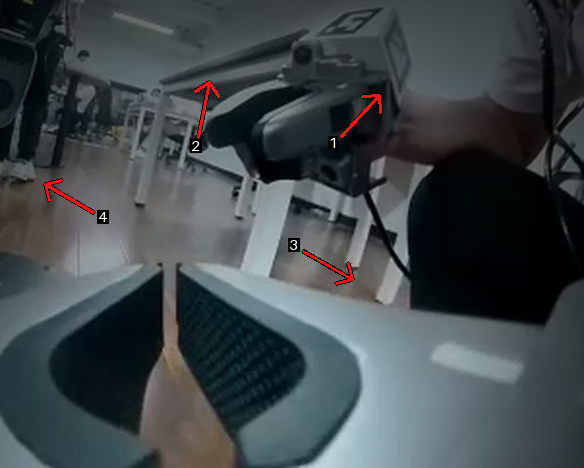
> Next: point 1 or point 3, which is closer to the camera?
point 1
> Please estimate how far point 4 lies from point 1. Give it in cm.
162.0 centimetres
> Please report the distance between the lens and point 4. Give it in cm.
115.6 centimetres
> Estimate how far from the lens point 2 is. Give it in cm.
96.1 centimetres
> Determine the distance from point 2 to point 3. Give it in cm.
98.9 centimetres
